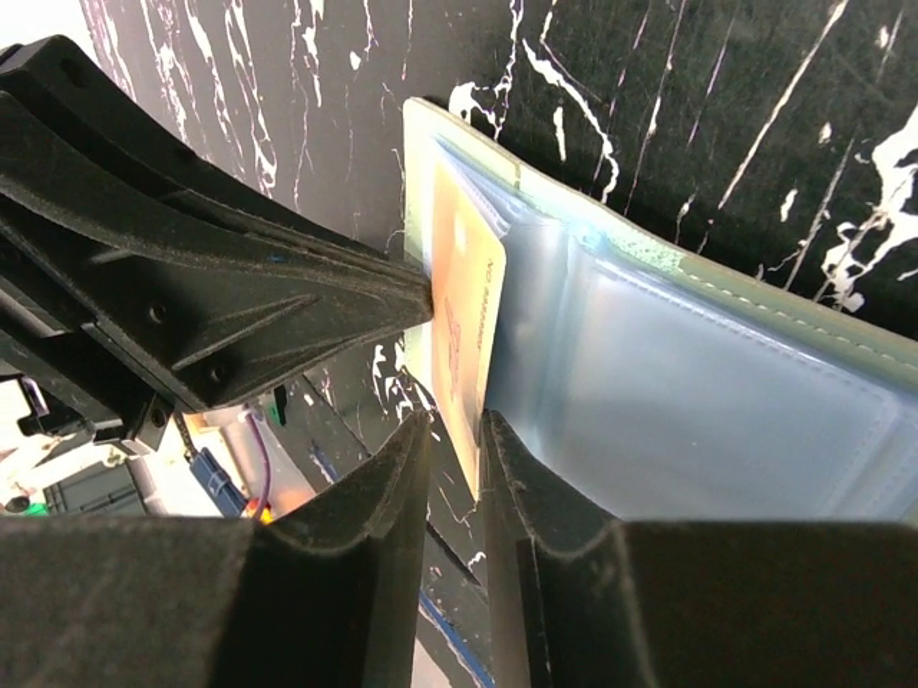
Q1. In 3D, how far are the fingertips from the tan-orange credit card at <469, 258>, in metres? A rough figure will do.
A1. 0.04

